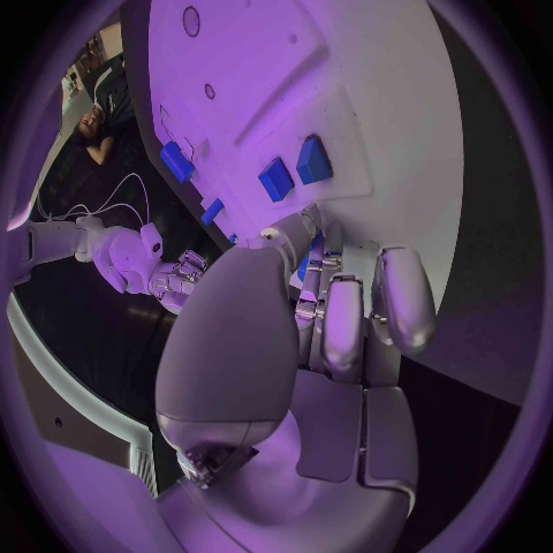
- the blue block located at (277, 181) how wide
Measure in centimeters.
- 2.0 centimetres
